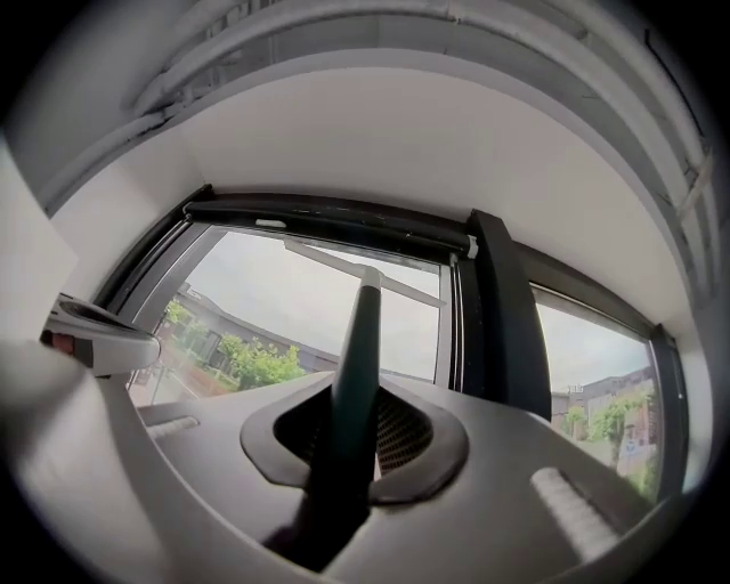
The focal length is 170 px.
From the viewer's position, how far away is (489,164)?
0.838ft

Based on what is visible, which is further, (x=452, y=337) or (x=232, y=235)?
(x=232, y=235)

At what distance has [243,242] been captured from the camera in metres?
0.463

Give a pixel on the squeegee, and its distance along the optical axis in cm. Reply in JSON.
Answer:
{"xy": [359, 331], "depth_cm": 10.8}

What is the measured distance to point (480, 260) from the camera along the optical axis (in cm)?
27.5

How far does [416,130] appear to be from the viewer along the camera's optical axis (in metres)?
0.253

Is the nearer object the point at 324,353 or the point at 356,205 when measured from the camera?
the point at 324,353

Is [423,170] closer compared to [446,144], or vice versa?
[446,144]

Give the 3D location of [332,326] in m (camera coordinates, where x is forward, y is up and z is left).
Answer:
(0.325, -0.076, 0.057)

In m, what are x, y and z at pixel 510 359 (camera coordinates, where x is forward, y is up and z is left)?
(0.157, -0.086, -0.177)

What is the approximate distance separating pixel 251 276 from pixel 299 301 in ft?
0.538

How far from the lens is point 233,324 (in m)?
0.323

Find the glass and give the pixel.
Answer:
(261, 295)

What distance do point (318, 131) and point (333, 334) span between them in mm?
433

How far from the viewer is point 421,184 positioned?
0.342 meters

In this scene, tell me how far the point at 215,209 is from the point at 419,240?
0.534 m

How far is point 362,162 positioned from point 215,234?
53.7 centimetres

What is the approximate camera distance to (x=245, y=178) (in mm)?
426

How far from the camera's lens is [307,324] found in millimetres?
328
